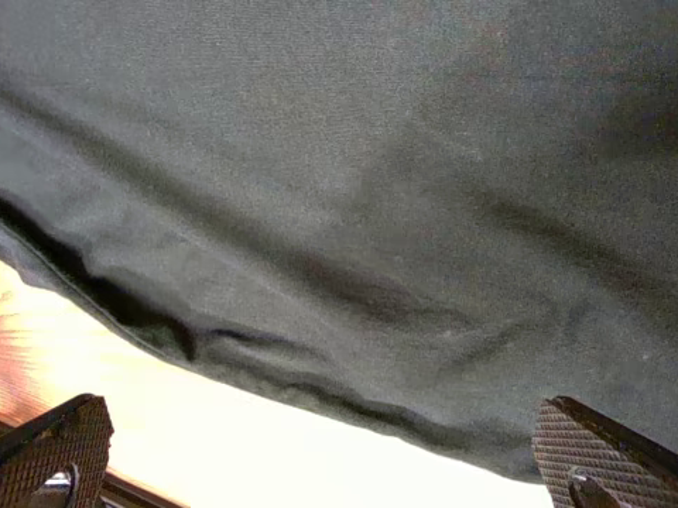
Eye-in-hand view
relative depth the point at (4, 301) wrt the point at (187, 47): 17.4 cm
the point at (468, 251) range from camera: 15.9 cm
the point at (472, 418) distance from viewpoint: 19.2 cm
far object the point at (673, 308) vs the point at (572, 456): the point at (673, 308)
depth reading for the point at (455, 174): 14.9 cm
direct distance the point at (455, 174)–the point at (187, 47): 10.9 cm
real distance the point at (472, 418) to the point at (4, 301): 35.0 cm
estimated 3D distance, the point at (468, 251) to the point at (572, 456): 8.4 cm
